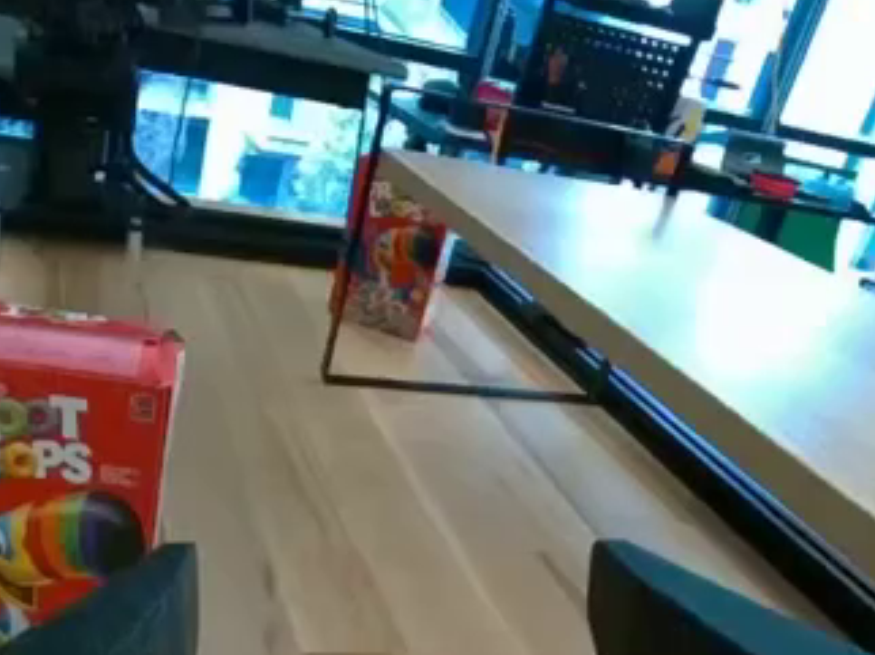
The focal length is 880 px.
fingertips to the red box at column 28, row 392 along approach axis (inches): 5
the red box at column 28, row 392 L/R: left
